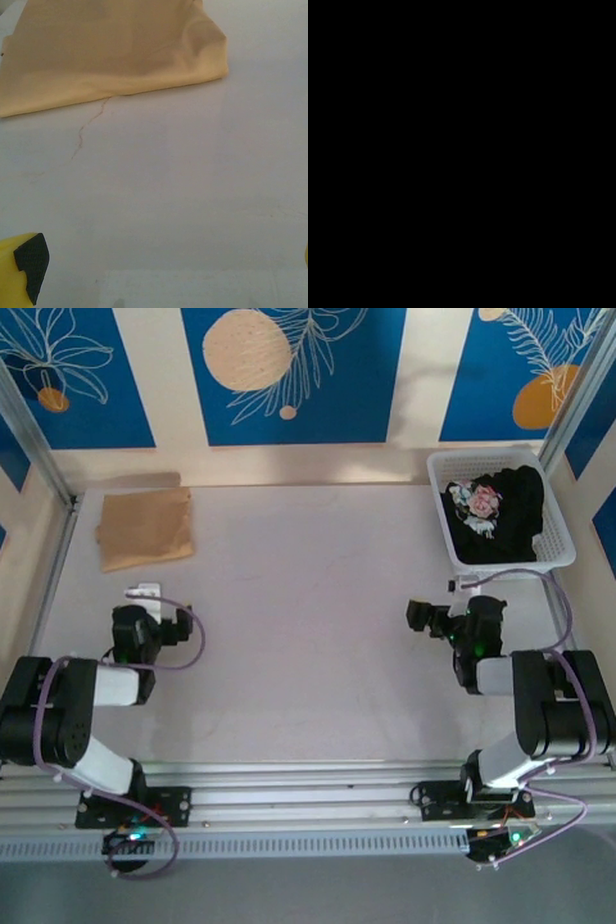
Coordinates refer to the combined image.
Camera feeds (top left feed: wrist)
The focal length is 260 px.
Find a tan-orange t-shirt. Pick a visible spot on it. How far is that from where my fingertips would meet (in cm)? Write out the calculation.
Where the fingertips would meet: at (175, 245), depth ~ 9.4 cm
Tan-orange t-shirt: at (108, 47), depth ~ 24.1 cm
Forward = object depth - fingertip depth = 24.1 - 9.4 = 14.7 cm
Right of the fingertips ~ -6.0 cm
Down from the fingertips ~ -13.0 cm
Straight-line distance = sqrt(forward**2 + right**2 + down**2) = sqrt(14.7**2 + (-6.0)**2 + (-13.0)**2) = 20.5 cm
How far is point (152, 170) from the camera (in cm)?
18.6
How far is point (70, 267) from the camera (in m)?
0.147
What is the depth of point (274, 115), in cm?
21.3
